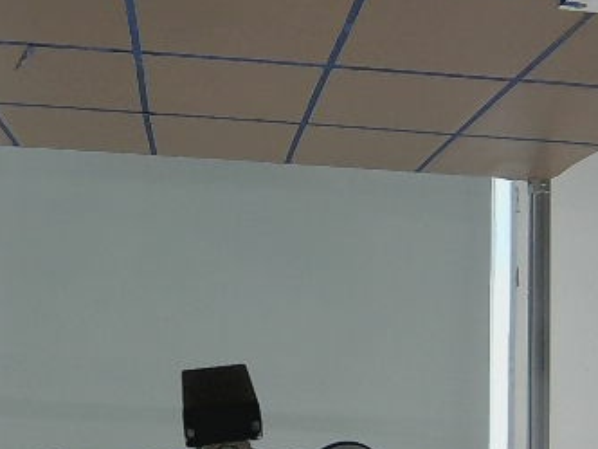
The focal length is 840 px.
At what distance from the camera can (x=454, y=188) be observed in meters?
2.684

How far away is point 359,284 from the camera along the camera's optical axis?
2612mm

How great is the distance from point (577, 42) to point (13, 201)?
6.535 ft

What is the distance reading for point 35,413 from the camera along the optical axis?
247.4 centimetres

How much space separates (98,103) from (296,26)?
0.397 meters

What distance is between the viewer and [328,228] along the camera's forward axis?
2632mm

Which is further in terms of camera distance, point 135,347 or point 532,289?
point 135,347

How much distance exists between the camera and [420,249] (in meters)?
2.643

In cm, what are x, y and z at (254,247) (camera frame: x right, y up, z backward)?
(-13.8, -7.3, -260.4)

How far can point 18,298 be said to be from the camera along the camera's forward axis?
2.523 m

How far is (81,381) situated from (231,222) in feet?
2.195

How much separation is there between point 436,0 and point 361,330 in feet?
5.884

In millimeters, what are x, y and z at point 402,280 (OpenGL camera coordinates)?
(321, -175, -2625)

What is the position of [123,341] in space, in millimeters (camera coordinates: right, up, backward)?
(-538, -359, -2528)

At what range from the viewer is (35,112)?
50.05 inches

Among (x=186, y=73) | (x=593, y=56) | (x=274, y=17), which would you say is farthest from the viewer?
(x=186, y=73)

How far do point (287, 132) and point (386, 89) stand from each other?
24.4cm

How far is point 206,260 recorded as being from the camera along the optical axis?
258.6 centimetres

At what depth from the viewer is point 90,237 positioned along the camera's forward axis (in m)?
2.568

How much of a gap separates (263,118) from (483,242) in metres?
1.545

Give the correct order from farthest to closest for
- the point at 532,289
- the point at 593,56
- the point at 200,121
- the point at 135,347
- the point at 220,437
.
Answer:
the point at 135,347 → the point at 532,289 → the point at 200,121 → the point at 593,56 → the point at 220,437

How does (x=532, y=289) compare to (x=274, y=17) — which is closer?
(x=274, y=17)
